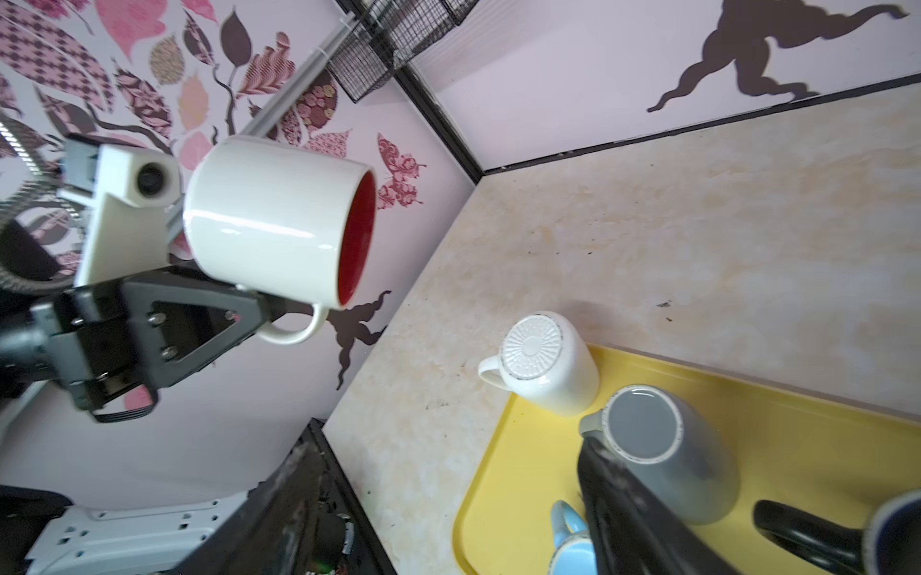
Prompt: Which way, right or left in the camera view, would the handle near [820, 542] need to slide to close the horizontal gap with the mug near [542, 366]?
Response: Left

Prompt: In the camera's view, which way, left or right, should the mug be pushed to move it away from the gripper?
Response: Right

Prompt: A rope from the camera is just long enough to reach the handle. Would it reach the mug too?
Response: No

